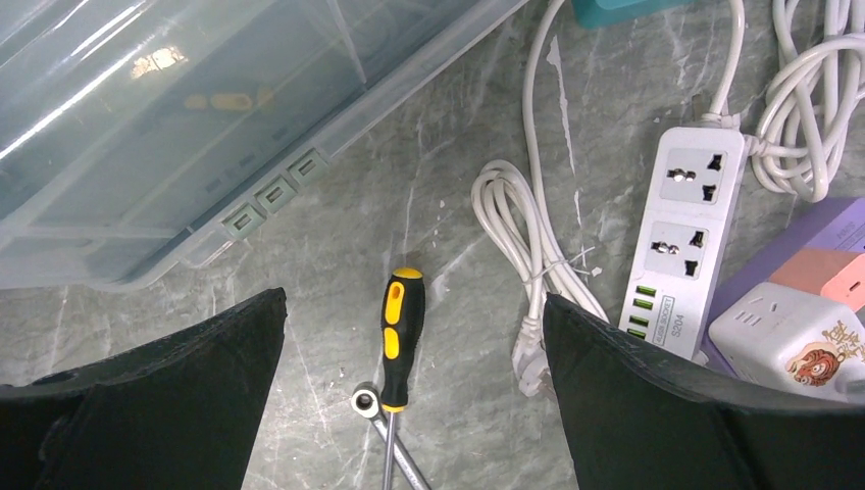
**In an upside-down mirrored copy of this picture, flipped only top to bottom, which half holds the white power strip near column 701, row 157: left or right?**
right

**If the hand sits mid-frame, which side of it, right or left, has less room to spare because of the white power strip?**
right

